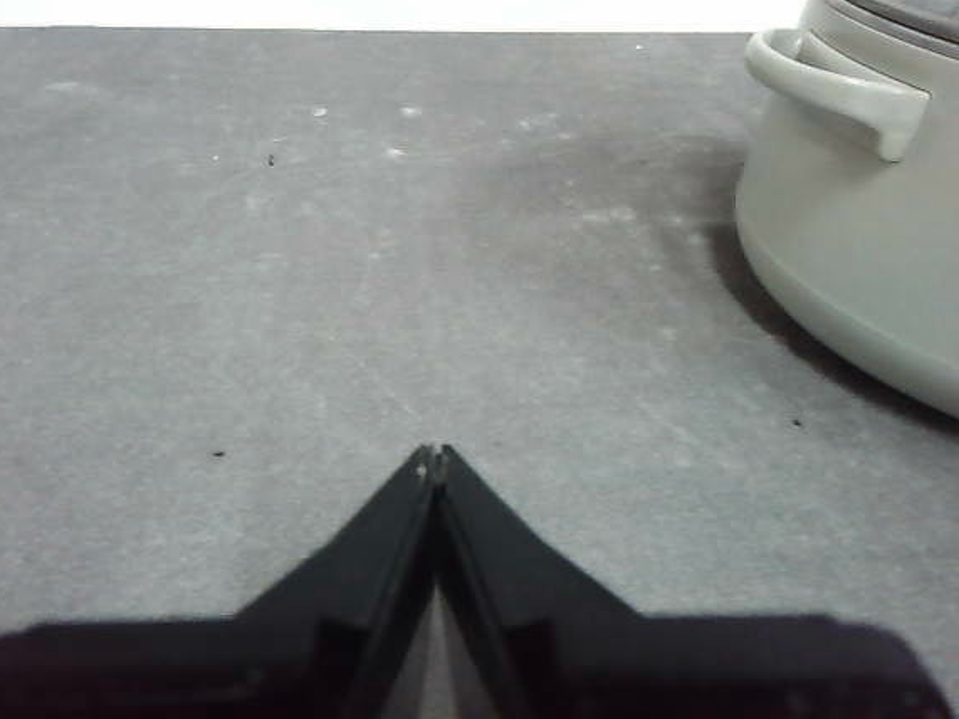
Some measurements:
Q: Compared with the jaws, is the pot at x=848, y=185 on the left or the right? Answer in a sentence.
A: To line up with the pot at x=848, y=185, the gripper must shift right.
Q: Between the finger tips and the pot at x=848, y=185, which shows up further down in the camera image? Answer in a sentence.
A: The finger tips are further down in the camera image.
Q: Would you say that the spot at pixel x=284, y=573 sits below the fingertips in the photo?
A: Yes.
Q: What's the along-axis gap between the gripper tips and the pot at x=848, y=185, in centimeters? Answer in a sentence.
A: Measured along the approach axis, the fingertips are short of the pot at x=848, y=185 by 16.3 cm.
